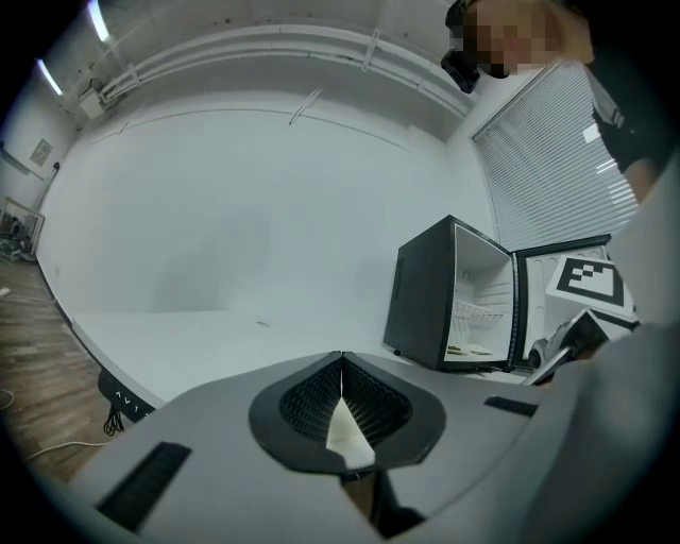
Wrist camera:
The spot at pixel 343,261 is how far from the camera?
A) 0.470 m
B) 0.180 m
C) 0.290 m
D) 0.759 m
D)
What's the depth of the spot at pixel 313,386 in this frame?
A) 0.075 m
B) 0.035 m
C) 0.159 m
A)
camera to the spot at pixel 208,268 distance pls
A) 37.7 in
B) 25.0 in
B)
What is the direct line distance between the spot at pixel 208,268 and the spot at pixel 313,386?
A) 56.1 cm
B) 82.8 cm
B)
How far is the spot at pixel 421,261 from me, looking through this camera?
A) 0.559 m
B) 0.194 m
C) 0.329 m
A)
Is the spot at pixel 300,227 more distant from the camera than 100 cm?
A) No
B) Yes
A)
